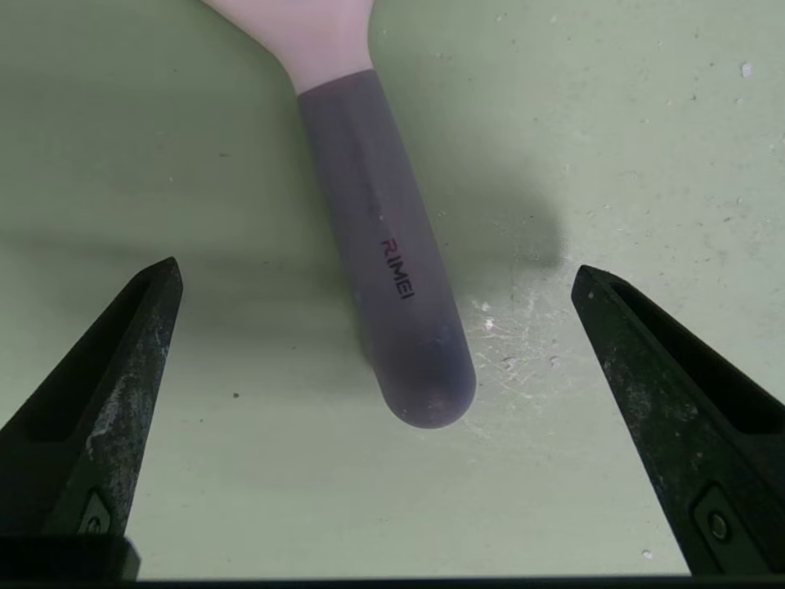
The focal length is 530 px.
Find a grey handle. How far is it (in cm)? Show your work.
Pixel: (386, 240)
Edges: (338, 79), (441, 426)
Size in the image = sqrt((441 - 338)^2 + (426 - 79)^2) = 362 px
True size: about 8.3 cm
Distance = focal length * true size / size in the image = 530 * 8.3 / 362 = 12.2 cm
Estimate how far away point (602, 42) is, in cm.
12.0
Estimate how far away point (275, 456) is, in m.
0.154
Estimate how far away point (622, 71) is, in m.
0.123
